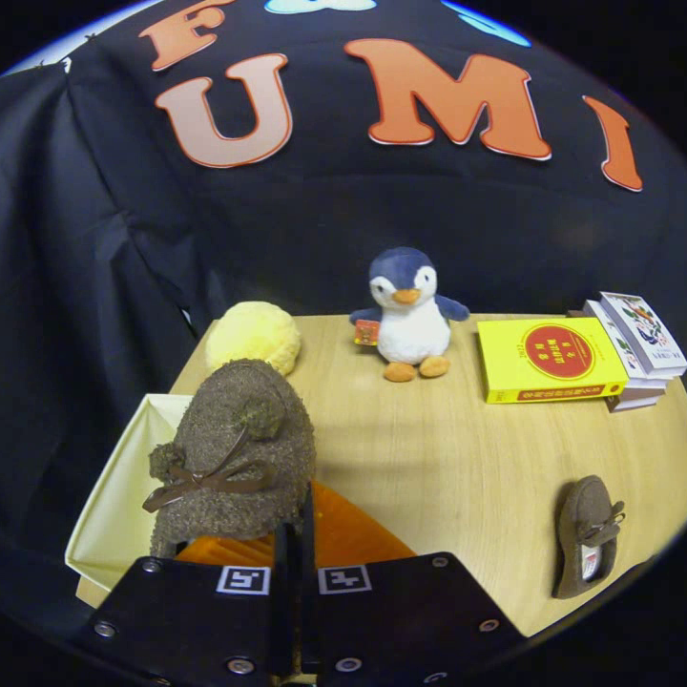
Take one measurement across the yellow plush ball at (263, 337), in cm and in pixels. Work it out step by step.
Physical span ≈ 15.5 cm
Opposite edges: (207, 335), (302, 339)
Apparent span = √((302 − 207)² + (339 − 335)²) = 95 px
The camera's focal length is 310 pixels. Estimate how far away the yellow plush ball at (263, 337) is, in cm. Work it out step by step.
Depth = focal length × physical span ÷ apparent span = 310 × 15.5 ÷ 95 = 50.6 cm
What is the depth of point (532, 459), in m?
0.316
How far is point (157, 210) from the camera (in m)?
0.699
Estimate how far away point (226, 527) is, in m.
0.096
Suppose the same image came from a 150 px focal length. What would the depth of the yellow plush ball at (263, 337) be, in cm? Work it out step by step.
Depth = focal length × physical span ÷ apparent span = 150 × 15.5 ÷ 95 = 24.5 cm
